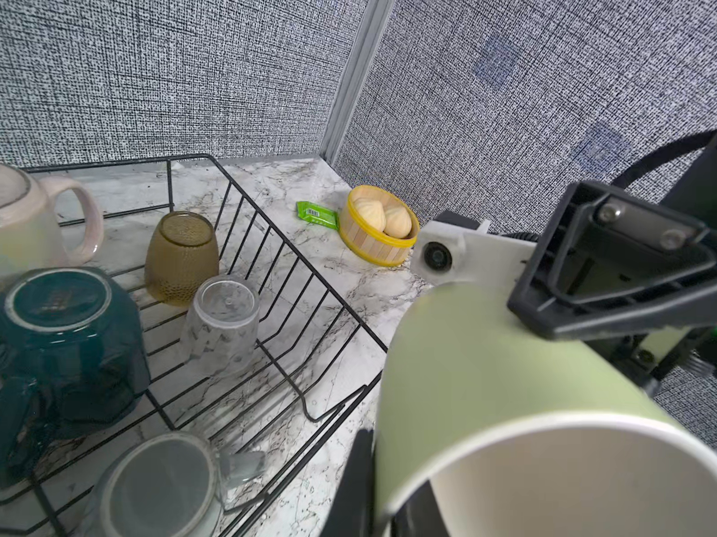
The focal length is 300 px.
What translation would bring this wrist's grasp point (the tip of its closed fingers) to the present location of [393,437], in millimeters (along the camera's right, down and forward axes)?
(3, -14, -24)

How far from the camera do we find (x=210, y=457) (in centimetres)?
18.7

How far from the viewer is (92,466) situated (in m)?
0.252

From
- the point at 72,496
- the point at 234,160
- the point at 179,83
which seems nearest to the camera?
the point at 72,496

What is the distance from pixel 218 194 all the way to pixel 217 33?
22.5 centimetres

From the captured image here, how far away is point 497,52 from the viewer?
1.683 ft

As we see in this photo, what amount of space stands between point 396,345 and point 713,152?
0.162 m

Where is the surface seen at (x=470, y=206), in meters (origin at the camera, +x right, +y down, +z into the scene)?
(0.234, -0.120, 0.613)

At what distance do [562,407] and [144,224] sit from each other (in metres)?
0.485

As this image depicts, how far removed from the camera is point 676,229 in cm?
9.0

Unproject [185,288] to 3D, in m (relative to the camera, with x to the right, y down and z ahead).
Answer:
(-0.186, 0.021, 0.336)

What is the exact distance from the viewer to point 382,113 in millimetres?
678

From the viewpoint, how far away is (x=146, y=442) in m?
0.177

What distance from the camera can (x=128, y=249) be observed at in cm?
38.0

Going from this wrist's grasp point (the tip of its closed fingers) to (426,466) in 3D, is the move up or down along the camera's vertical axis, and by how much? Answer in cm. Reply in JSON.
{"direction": "up", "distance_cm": 1.7}

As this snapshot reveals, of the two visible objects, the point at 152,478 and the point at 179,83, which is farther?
the point at 179,83

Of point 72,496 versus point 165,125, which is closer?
point 72,496

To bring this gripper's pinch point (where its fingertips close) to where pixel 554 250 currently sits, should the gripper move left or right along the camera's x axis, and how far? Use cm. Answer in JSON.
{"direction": "right", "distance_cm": 6.5}

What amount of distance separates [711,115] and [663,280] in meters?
0.517

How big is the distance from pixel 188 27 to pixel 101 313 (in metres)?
0.435

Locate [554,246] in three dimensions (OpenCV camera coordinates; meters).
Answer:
(0.072, -0.008, 0.106)

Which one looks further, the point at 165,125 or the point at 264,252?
the point at 165,125

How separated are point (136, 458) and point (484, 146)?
62.4 cm

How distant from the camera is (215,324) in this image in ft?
0.922

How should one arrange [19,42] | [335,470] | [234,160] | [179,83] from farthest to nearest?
[234,160]
[179,83]
[19,42]
[335,470]

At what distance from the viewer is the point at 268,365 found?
35.9cm

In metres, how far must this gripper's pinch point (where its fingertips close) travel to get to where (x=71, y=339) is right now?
0.200
